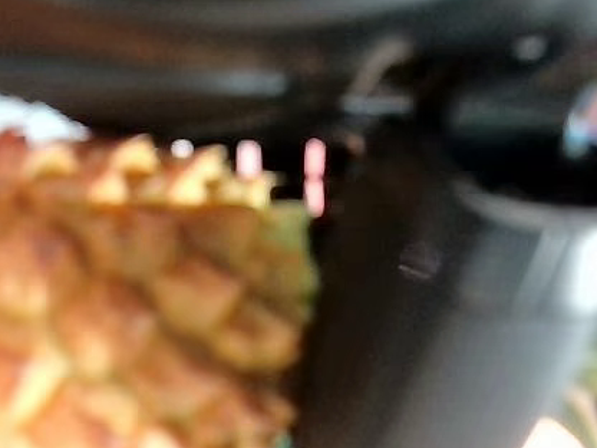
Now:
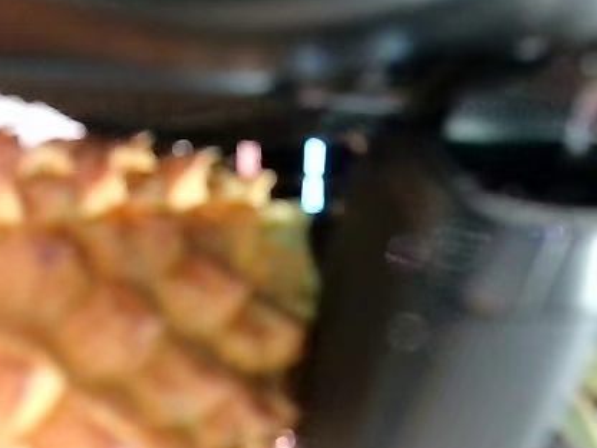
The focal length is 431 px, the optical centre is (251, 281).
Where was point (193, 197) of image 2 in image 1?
moved
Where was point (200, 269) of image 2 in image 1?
moved
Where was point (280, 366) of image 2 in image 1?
moved
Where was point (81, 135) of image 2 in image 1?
on the gripper
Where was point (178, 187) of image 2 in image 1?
moved
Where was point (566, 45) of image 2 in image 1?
on the gripper
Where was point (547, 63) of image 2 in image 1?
on the gripper
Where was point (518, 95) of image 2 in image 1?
on the gripper
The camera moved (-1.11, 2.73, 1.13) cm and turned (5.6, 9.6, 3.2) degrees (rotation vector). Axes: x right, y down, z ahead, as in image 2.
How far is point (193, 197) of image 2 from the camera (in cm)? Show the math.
Match in image 1: it moved, so can't triangulate
Depth ~ 7.8 cm
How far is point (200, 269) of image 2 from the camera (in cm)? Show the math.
Match in image 1: it moved, so can't triangulate
Depth ~ 7.4 cm
